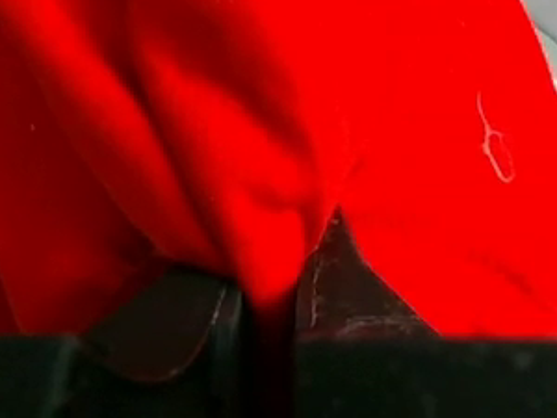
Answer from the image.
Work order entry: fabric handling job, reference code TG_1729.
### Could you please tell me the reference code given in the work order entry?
The reference code is TG_1729.

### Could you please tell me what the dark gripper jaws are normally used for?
They are normally used for grasping and holding objects.

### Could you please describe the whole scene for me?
A bright red piece of fabric fills most of the view, with folds gathering toward the lower middle. Dark gripper parts sit along the bottom edge, and the fabric bunches up between them. A small patch of pale grey background shows in the top right corner.

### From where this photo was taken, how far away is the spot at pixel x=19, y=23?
10.6 cm

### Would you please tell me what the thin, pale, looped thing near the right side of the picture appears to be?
It appears to be a loose bit of thread or lint.

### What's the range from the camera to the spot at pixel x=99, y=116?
10.1 cm

